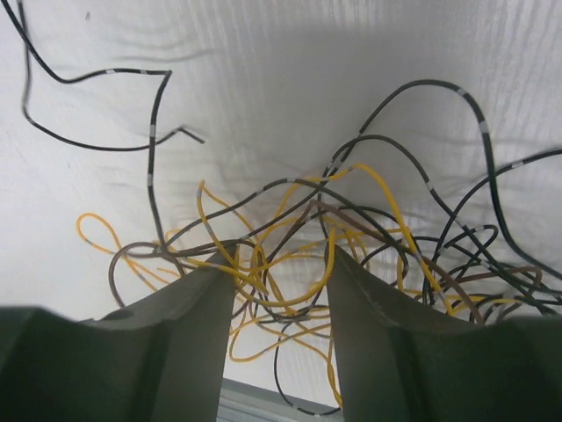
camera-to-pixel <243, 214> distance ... 16.8 cm
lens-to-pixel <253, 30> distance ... 12.0 cm
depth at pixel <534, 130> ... 11.2 cm
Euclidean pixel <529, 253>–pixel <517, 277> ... 1.3 cm
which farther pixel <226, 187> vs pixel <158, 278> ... Pixel <158, 278>
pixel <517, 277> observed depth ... 14.5 cm
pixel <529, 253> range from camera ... 13.8 cm
